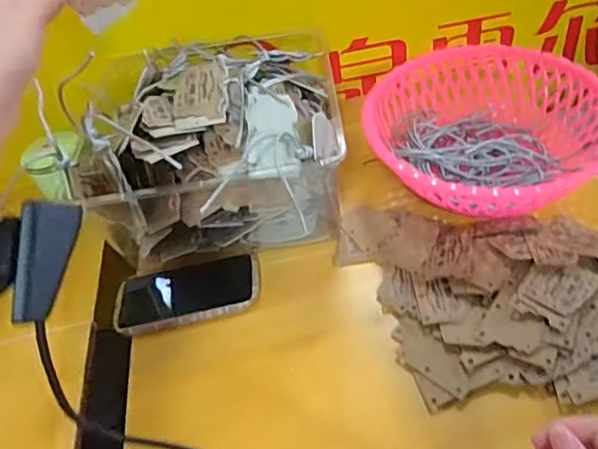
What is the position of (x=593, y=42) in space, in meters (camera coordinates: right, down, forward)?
(0.537, -0.331, 0.880)

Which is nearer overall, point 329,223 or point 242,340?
point 242,340

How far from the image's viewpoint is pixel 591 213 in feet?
2.00

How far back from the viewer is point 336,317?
57.5cm

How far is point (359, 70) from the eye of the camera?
855 mm

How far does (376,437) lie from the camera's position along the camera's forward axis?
19.00 inches

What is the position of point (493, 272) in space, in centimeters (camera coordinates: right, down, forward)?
(20.9, 5.2, 54.2)

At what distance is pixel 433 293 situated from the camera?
0.56 m

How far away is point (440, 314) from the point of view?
1.757 ft

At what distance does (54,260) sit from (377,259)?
367mm

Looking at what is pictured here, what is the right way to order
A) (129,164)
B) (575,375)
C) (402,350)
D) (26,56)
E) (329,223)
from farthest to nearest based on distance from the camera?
1. (329,223)
2. (129,164)
3. (402,350)
4. (575,375)
5. (26,56)

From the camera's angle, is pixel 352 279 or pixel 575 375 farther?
pixel 352 279

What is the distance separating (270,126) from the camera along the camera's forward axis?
1.813 feet

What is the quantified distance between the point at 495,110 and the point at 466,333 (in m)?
0.38

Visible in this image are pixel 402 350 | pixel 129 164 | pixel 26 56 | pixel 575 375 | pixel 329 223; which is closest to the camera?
pixel 26 56

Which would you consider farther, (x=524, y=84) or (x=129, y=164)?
(x=524, y=84)

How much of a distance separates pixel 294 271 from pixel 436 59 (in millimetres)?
370

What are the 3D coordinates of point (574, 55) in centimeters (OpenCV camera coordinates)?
(49.8, -30.5, 88.0)

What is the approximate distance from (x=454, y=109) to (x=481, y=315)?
0.36m

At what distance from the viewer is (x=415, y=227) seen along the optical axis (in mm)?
631

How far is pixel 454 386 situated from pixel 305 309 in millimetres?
180

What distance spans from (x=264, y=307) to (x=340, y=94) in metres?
0.43

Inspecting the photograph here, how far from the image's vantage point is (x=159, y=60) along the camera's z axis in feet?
2.49
